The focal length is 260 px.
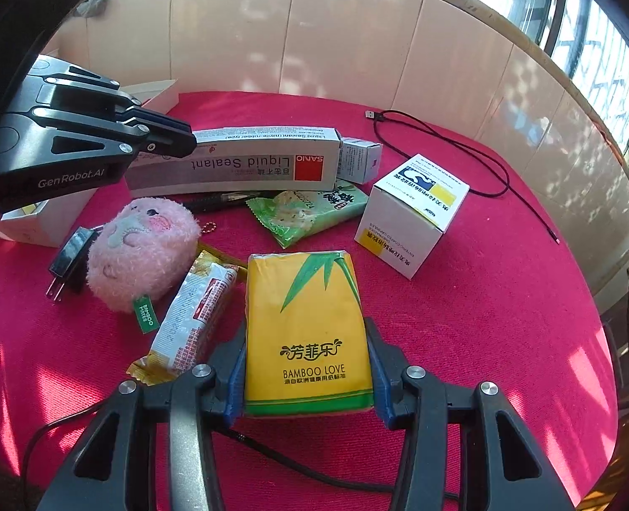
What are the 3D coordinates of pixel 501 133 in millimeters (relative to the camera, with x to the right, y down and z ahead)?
(400, -261, 397)

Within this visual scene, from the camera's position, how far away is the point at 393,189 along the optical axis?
0.147m

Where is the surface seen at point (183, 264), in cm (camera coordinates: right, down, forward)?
(-6.9, 0.5, 12.5)

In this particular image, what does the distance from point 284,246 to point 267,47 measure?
0.356 metres

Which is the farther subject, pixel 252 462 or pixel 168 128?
pixel 168 128

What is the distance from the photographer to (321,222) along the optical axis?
0.580ft

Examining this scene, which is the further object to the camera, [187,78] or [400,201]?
[187,78]

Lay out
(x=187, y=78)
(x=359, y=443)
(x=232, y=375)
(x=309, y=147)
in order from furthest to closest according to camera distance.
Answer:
(x=187, y=78) > (x=309, y=147) > (x=359, y=443) > (x=232, y=375)

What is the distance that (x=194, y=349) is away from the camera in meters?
0.099

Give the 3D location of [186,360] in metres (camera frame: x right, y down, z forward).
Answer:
(-0.055, 0.046, 0.096)

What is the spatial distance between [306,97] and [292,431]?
0.435m

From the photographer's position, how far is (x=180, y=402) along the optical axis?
0.059m

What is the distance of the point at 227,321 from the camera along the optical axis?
133 millimetres

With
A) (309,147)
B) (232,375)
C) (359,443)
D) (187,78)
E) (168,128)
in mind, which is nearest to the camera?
(232,375)

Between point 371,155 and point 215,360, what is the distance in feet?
0.596

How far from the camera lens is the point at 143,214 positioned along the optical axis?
117mm

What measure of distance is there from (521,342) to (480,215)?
0.146 metres

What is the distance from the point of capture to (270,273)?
11.3 centimetres

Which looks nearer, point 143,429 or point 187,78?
point 143,429

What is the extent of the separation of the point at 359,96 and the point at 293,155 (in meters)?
0.302

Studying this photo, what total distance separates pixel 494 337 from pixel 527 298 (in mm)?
74

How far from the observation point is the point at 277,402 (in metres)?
0.082

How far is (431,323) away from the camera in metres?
0.150
